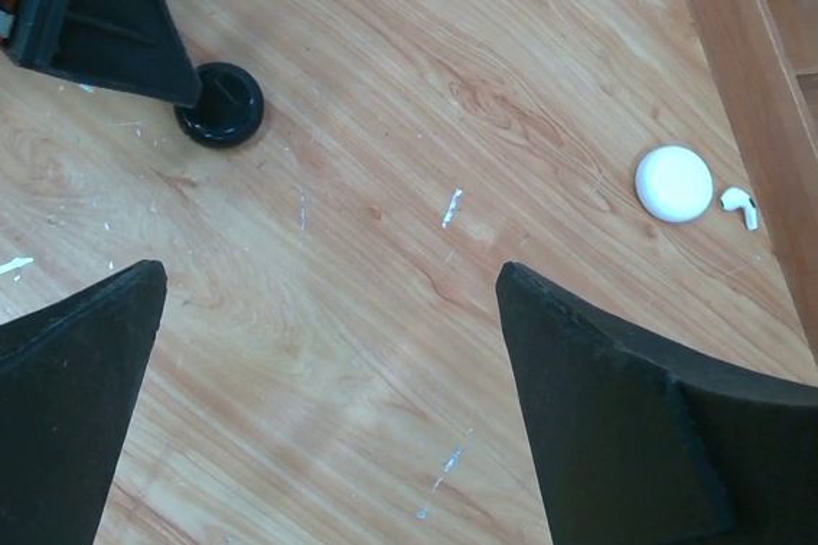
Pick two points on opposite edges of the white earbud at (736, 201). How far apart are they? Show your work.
Physical size ≈ 2.9 cm
Opposite edges: (725, 192), (758, 220)
Apparent size = √((758 - 725)² + (220 - 192)²) = 43 px
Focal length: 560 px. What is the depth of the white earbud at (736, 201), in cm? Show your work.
Depth = focal length × physical size / apparent size = 560 × 2.9 / 43 = 37.8 cm
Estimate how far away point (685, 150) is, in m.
0.359
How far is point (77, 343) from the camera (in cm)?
10.5
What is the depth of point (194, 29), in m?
0.330
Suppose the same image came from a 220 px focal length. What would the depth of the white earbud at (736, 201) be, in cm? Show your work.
Depth = focal length × physical size / apparent size = 220 × 2.9 / 43 = 14.8 cm
